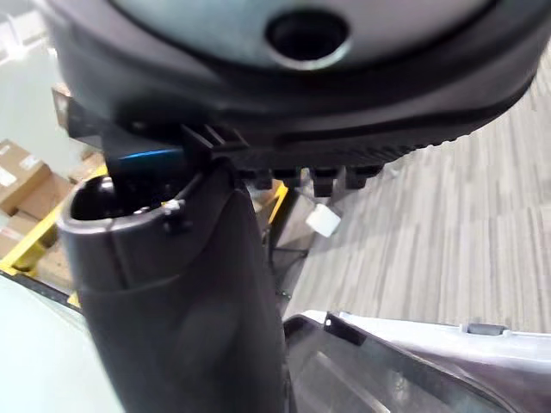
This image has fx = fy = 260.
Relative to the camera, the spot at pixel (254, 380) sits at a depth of 71 millimetres.
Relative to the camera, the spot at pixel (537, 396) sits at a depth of 124 millimetres.
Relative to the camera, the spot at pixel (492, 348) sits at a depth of 143 millimetres.
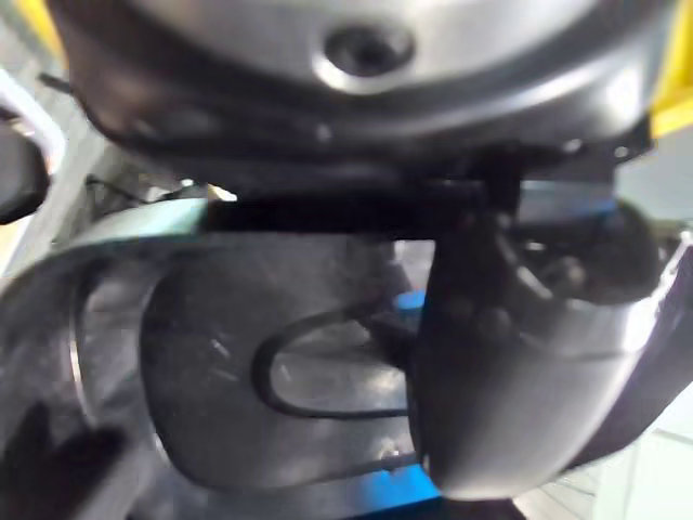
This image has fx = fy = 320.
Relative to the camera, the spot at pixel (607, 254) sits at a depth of 48 millimetres.
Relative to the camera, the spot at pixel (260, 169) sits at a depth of 54 millimetres.
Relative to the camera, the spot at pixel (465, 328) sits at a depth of 58 millimetres.
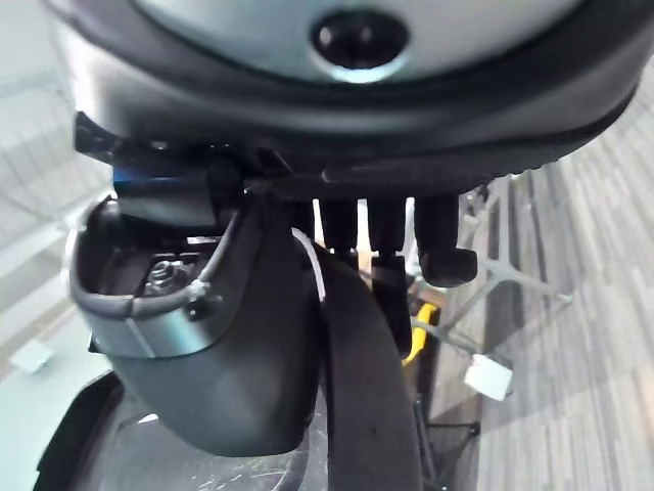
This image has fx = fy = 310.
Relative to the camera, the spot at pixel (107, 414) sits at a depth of 111 millimetres.
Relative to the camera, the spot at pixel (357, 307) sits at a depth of 83 millimetres.
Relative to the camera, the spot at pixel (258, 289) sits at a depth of 58 millimetres.
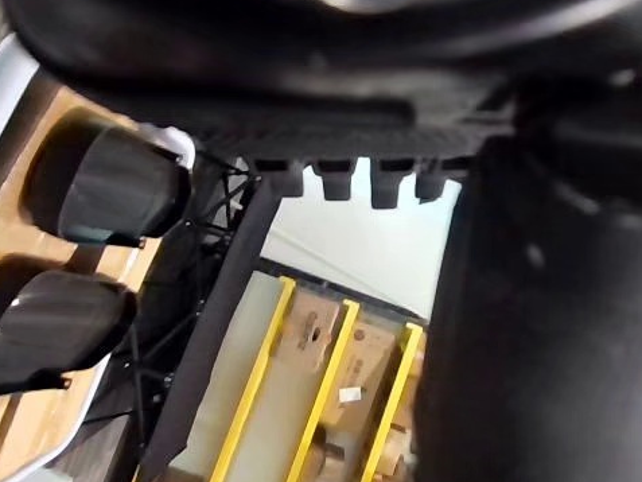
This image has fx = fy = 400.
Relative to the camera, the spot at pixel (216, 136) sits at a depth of 69 millimetres.
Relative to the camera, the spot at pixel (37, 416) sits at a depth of 607 millimetres.
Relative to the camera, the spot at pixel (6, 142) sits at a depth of 401 millimetres.
